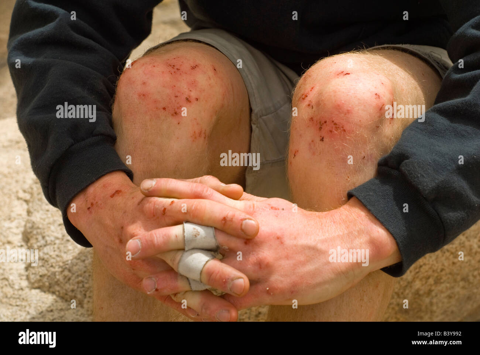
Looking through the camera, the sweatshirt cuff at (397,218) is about 51.7 centimeters away.
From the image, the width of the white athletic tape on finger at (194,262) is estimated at 2.0 centimeters.
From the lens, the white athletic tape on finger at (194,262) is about 52.4 centimeters away.
